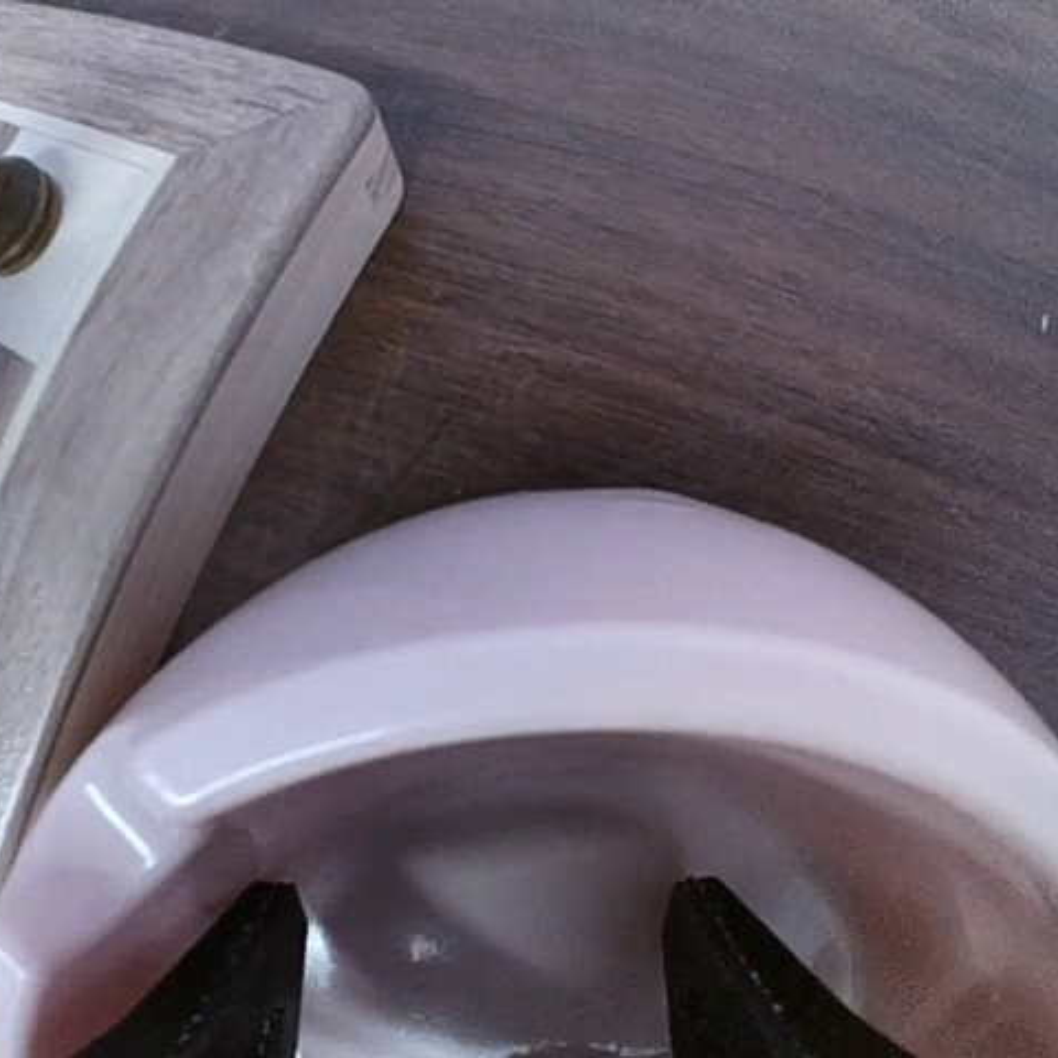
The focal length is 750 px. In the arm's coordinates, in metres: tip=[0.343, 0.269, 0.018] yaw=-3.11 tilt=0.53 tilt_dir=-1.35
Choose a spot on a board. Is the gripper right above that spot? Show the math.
Board: pixel (228, 175)
Going straight down, the gripper lands at: (489, 905)
Gap right in the picture ≈ -0.029 m
Gap up in the picture ≈ 0.100 m
Picture right, in the arm's axes = (cos(yaw), sin(yaw)) = (cos(-3.11), sin(-3.11)) = (-1.000, -0.032)
Picture up, in the arm's axes = (-sin(yaw), cos(yaw)) = (0.032, -1.000)
Move = gap right × picture right + gap up × picture up = -0.029 × (-1.000, -0.032) + 0.100 × (0.032, -1.000) = (0.032, -0.099) m
New position = tip + move = (0.343, 0.269) + (0.032, -0.099) = (0.375, 0.170) m
Length of the move = √(0.032² + (-0.099)²) = 0.104 m
Lined up (within 0.02 m)? 0.104 ≥ 0.02, so no
